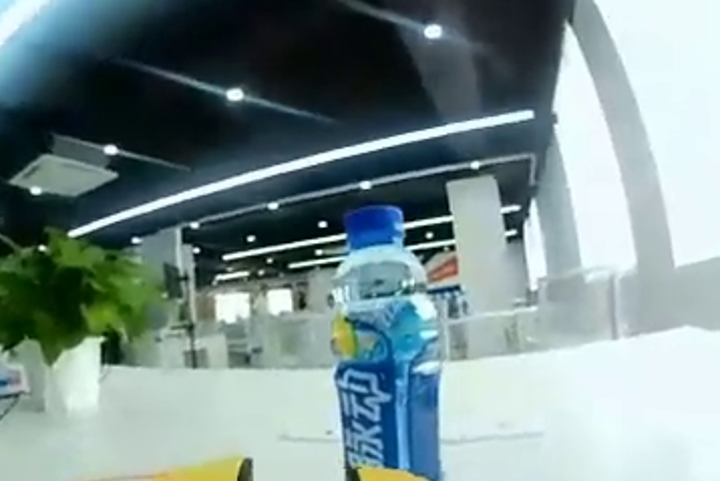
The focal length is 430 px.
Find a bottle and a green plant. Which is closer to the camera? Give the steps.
Bottle: at (387, 314), depth ≈ 24.3 cm
Green plant: at (59, 292), depth ≈ 58.7 cm
Compare the depths: 24.3 < 58.7
Closer: bottle
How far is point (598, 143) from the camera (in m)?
2.56
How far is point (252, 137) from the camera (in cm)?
401.7
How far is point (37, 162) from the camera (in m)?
3.51
